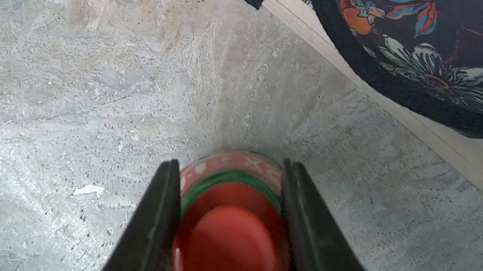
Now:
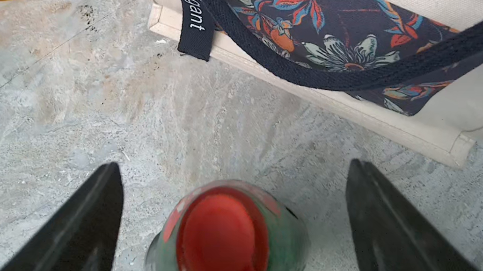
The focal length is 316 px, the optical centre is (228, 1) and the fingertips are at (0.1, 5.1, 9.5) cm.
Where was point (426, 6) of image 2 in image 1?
out of view
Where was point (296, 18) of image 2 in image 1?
[396, 12]
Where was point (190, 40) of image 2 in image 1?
out of view
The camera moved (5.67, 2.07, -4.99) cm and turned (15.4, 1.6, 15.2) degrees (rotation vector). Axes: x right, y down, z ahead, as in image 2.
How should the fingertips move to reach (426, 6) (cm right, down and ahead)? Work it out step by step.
Same point in image 1: out of view, so can't triangulate
Estimated depth ≈ 19.2 cm
Right of the camera = (x − centre x) × depth / focal length = (426 − 228) × 19.2 / 316 = 12.0 cm
Down from the camera = (y − centre y) × depth / focal length = (6 − 1) × 19.2 / 316 = 0.3 cm
From the fingertips = (right, down, depth) − fingertips = (12.0, 0.3, 19.2) − (0.1, 5.1, 9.5) = (11.9, -4.8, 9.7) cm
Would closing now pinch that exact spot? no
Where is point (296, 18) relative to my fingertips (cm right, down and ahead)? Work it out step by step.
Same point in image 1: (396, 12)
Lens distortion: small
With the camera's turn undone = (396, 12) rotated by (-15.4, -1.6, -15.2) degrees = (398, 53)
Disparity in x = 398 − 296 = 102 px
Pixels from centre = 398 − 228 = 170 px
Depth = (focal length × move right − pixels from centre × move ahead) / disparity = (316 × 5.67 − 170 × (-4.99)) / 102 = (1791.72 − (-848.3)) / 102 = 2640.02 / 102 = 25.9 cm
Right of the camera = (x − centre x) × depth / focal length = (296 − 228) × 25.9 / 316 = 5.6 cm
Down from the camera = (y − centre y) × depth / focal length = (18 − 1) × 25.9 / 316 = 1.4 cm
From the fingertips = (right, down, depth) − fingertips = (5.6, 1.4, 25.9) − (0.1, 5.1, 9.5) = (5.5, -3.7, 16.4) cm
Would closing now pinch that exact spot? no
